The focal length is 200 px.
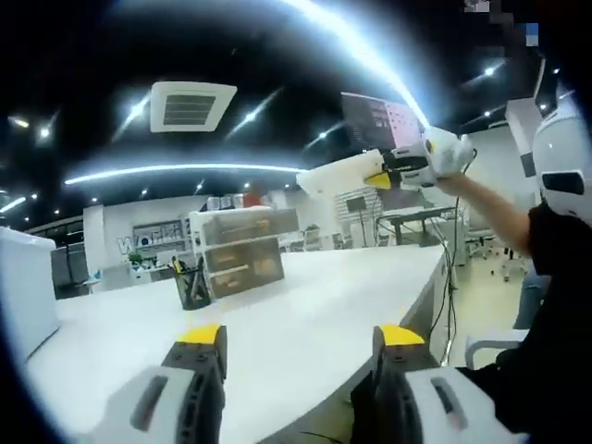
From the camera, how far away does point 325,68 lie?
179.2cm

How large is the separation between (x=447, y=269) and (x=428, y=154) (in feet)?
1.655

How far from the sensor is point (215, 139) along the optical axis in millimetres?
2908

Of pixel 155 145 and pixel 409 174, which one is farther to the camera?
pixel 155 145

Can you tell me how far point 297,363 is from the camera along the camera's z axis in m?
0.179

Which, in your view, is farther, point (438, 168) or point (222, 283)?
point (222, 283)

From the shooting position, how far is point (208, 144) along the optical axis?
3.009 m

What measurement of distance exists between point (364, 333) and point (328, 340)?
4.7 centimetres

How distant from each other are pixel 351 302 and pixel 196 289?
1.193ft

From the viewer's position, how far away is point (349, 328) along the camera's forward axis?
0.237 m

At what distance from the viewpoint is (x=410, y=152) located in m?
0.292

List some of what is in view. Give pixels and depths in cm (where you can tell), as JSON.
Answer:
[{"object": "counter", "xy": [305, 296], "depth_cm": 41.2}, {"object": "black mesh pen holder", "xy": [192, 285]}, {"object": "white slab", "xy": [333, 176], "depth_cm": 31.8}]

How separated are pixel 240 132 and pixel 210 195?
299.4 cm

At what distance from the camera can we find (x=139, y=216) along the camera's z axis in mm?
3840

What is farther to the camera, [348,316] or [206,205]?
[206,205]

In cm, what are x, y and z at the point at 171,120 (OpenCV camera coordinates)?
(-154.1, -136.1, 166.1)

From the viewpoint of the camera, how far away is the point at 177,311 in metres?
0.391

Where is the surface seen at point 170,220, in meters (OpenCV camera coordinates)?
(-3.455, -0.363, 4.374)
